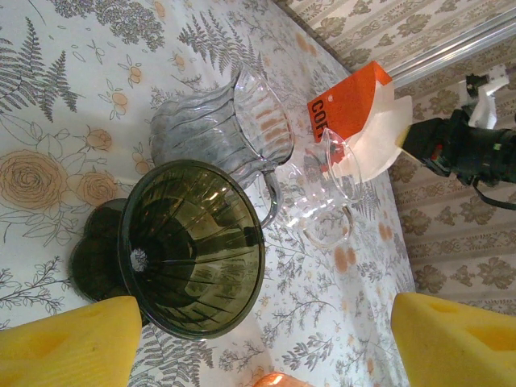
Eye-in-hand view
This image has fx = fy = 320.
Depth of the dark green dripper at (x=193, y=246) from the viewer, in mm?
around 237 millimeters
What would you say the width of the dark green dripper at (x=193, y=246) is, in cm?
around 12.5 centimeters
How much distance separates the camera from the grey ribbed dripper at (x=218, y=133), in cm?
around 23.3 centimeters
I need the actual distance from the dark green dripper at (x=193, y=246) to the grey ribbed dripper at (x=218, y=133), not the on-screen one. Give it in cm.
around 8.7 centimeters
